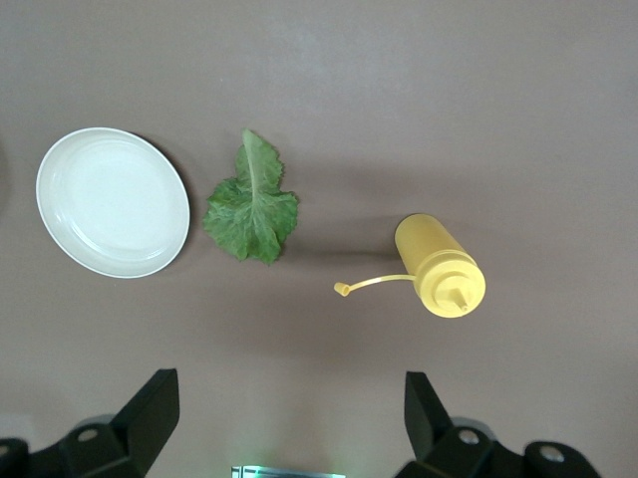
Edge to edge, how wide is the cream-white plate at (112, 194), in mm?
201 mm or so.
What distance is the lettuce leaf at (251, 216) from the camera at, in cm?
49.7 cm or so.
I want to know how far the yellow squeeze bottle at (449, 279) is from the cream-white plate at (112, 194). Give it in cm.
Estimated: 43.5 cm.
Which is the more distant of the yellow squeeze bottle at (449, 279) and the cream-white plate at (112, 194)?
The cream-white plate is more distant.
